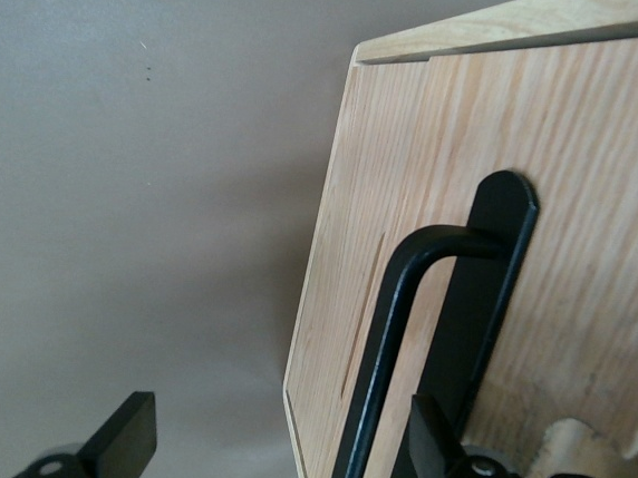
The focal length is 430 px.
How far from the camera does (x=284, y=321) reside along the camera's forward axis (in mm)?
420

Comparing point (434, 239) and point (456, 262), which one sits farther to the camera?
point (456, 262)

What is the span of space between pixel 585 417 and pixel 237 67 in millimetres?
313

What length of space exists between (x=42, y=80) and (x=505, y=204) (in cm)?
32.4

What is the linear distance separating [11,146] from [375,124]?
0.871 ft

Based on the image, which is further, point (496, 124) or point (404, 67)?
point (404, 67)

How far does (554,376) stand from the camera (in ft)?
0.366

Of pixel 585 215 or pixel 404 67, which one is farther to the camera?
pixel 404 67

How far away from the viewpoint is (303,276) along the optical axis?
40.7 cm

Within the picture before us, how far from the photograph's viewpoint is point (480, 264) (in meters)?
0.138

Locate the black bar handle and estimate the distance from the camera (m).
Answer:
(398,323), 0.130 m

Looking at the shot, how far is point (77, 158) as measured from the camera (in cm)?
32.7

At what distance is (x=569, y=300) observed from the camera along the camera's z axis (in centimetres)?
11.0

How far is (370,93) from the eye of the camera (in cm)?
28.3

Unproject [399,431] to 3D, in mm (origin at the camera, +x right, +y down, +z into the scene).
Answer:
(33, 79, 176)

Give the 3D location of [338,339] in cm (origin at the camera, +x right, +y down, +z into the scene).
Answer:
(1.3, 6.8, 29.5)

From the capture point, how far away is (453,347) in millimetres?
147

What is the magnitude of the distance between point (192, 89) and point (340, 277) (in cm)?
18.2
